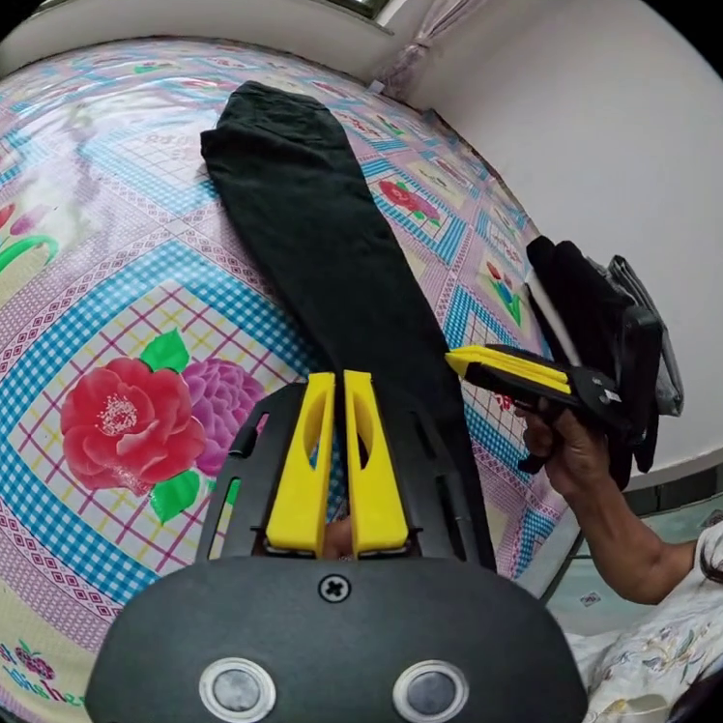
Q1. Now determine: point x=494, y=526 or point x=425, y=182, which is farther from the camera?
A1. It's point x=425, y=182.

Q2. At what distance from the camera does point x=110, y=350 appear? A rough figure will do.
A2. 13cm or so.

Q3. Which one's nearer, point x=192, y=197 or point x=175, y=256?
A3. Pretty sure it's point x=175, y=256.

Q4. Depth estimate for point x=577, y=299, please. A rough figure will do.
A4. Point x=577, y=299 sits about 43cm away.

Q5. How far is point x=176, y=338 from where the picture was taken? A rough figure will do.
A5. 16cm.

